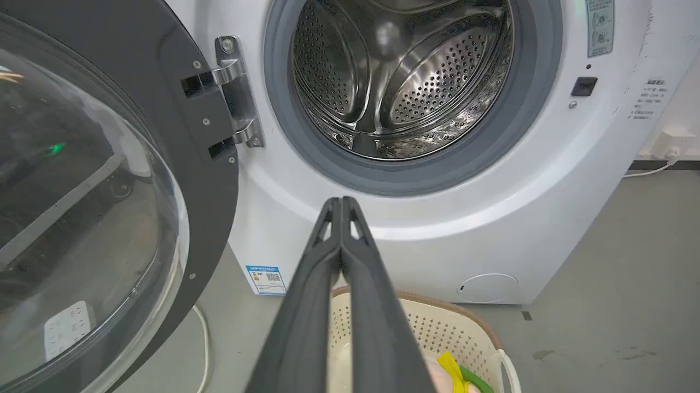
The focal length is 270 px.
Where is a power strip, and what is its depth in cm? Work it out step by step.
Pixel: (69, 325)
Edges: (55, 314), (74, 343)
Size in the image = sqrt((74 - 55)^2 + (343 - 314)^2) = 35 px
Actual size ≈ 3.5 cm
Depth = focal length * actual size / size in the image = 270 * 3.5 / 35 = 27.0 cm
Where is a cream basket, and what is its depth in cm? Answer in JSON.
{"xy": [448, 329], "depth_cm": 46.5}
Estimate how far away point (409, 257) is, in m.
0.48
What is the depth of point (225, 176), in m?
0.33
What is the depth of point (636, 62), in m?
0.26
